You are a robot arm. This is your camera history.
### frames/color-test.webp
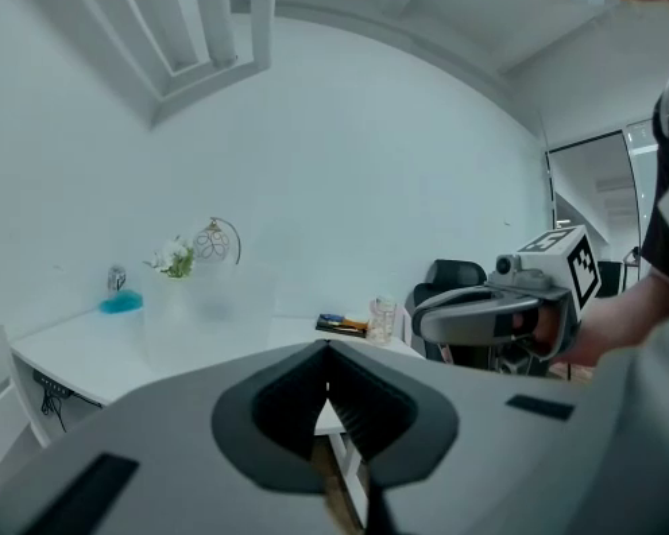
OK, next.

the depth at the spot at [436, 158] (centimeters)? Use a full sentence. Seen from the camera, the spot at [436, 158] lies at a depth of 101.8cm.
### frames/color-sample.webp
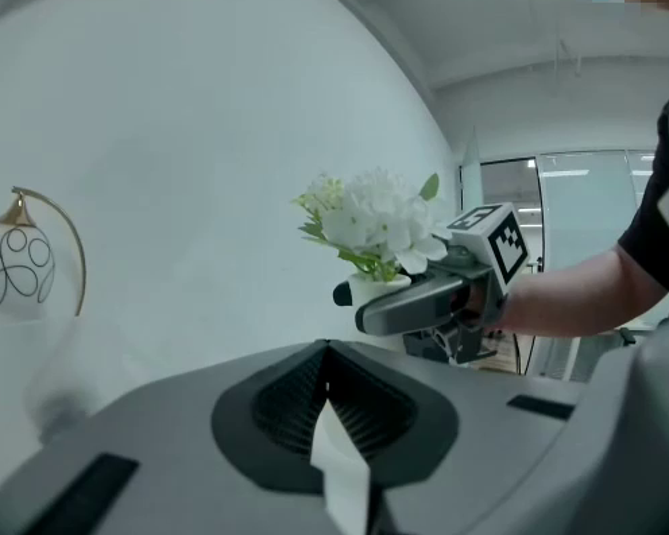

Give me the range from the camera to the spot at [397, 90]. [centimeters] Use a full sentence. The camera's distance to the spot at [397, 90] comes out to 95.1cm.
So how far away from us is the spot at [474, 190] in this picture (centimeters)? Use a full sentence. From the viewpoint of this photo, the spot at [474, 190] is 157.6cm away.
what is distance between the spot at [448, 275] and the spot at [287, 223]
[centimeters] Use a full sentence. A straight line from the spot at [448, 275] to the spot at [287, 223] would be 45.3cm long.
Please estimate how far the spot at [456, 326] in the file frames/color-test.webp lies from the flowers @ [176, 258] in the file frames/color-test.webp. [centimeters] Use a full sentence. In the real scene, the spot at [456, 326] in the file frames/color-test.webp and the flowers @ [176, 258] in the file frames/color-test.webp are separated by 59.6cm, point to point.
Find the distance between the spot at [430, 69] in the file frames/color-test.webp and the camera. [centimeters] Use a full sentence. The camera sees the spot at [430, 69] in the file frames/color-test.webp at a depth of 95.1cm.
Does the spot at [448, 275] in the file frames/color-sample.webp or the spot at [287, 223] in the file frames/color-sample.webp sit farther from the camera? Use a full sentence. Looking at the spot at [448, 275] in the file frames/color-sample.webp and the spot at [287, 223] in the file frames/color-sample.webp, the one further back is the spot at [287, 223] in the file frames/color-sample.webp.
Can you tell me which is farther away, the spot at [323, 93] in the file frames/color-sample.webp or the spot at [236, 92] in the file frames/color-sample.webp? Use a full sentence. Measured from the camera, the farther of the spot at [323, 93] in the file frames/color-sample.webp and the spot at [236, 92] in the file frames/color-sample.webp is the spot at [323, 93] in the file frames/color-sample.webp.
